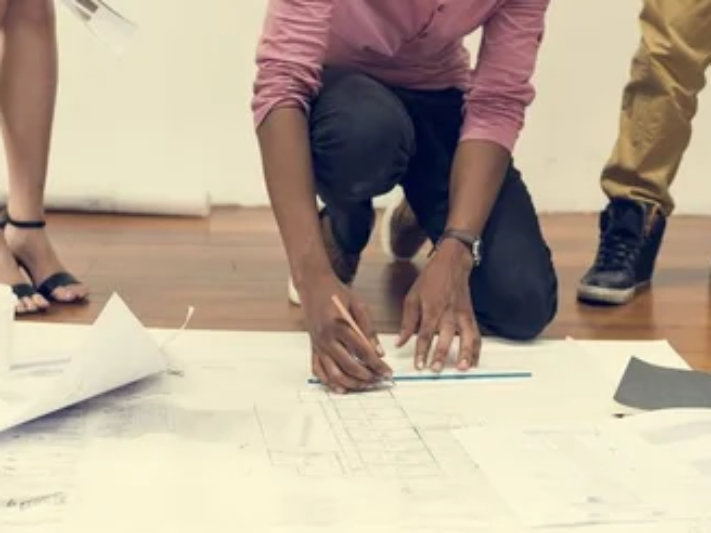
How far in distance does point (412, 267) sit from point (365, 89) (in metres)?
0.49

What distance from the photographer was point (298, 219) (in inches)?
56.8

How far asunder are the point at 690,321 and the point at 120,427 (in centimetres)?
92

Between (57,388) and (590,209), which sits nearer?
(57,388)

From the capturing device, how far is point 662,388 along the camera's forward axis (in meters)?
1.36

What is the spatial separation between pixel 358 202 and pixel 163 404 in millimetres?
535

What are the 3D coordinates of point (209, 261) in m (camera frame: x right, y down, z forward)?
(-0.23, -0.01, 2.11)

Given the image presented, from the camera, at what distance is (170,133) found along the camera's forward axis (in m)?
2.54

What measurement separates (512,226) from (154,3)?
3.48ft

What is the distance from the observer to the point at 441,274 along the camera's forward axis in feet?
4.84

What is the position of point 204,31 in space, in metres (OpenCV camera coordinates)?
(-0.28, -0.44, 2.50)

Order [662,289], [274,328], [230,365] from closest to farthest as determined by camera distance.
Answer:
[230,365], [274,328], [662,289]

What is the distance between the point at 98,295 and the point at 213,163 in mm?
750

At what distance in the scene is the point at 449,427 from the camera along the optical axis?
1.27 metres

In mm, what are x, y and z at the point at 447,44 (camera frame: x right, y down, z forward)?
(118, -287, 1744)

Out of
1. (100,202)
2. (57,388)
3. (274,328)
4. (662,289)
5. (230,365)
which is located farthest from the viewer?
(100,202)

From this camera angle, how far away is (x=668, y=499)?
1.10 meters

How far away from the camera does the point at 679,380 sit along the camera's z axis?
1.39 metres

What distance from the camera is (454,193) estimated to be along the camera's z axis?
5.20 feet

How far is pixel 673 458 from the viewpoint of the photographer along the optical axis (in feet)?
3.89

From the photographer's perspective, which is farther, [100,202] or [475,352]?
[100,202]

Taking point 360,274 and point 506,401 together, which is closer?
point 506,401

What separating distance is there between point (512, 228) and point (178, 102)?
3.34 feet
